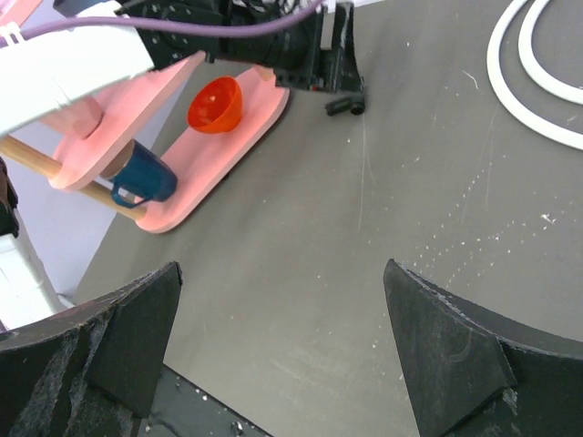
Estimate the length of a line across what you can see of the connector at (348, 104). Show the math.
Physical span ≈ 6.2 cm
Endpoints: (325, 105), (364, 104)
Apparent span = √((364 − 325)² + (105 − 104)²) = 39 px
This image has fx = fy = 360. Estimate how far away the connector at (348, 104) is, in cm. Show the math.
Distance = focal length × physical span ÷ apparent span = 360 × 6.2 ÷ 39 = 57.2 cm
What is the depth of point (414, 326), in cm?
11.1
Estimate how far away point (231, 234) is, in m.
0.58
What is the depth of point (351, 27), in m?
0.41
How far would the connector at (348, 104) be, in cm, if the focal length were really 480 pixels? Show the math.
Distance = focal length × physical span ÷ apparent span = 480 × 6.2 ÷ 39 = 76.3 cm
